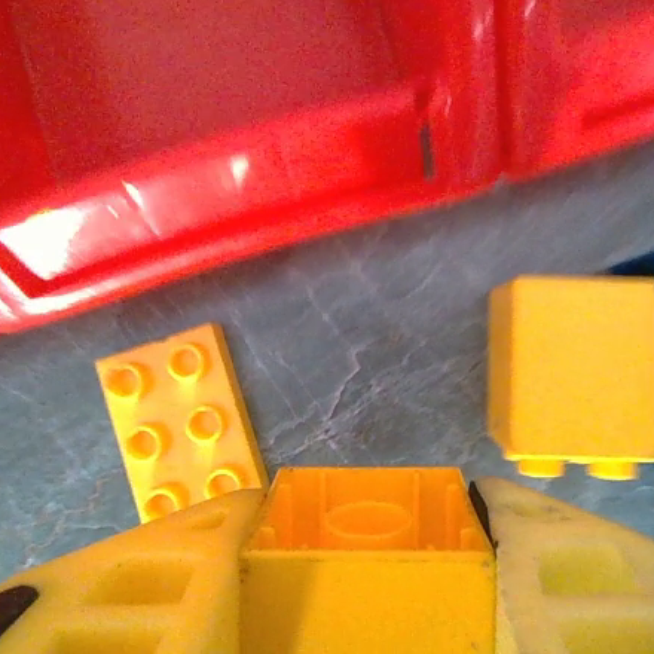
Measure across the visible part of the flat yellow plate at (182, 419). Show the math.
Physical size: about 3.2 cm
Opposite edges: (117, 440), (244, 402)
Apparent size = sqrt((244 - 117)^2 + (440 - 402)^2) = 133 px
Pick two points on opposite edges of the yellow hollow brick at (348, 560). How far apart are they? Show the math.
Physical size: about 2.9 cm
Opposite edges: (244, 560), (494, 560)
Apparent size = 494 - 244 = 250 px
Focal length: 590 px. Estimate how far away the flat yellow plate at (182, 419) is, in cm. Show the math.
Distance from the camera = focal length * physical size / apparent size = 590 * 3.2 / 133 = 14.2 cm
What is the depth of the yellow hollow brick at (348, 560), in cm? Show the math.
Distance from the camera = focal length * physical size / apparent size = 590 * 2.9 / 250 = 6.8 cm
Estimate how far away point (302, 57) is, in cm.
16.1
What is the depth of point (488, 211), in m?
0.158
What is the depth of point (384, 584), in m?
0.073
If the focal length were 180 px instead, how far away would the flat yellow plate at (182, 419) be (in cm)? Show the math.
Distance from the camera = focal length * physical size / apparent size = 180 * 3.2 / 133 = 4.3 cm
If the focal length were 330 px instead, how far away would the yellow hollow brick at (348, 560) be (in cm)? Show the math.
Distance from the camera = focal length * physical size / apparent size = 330 * 2.9 / 250 = 3.8 cm
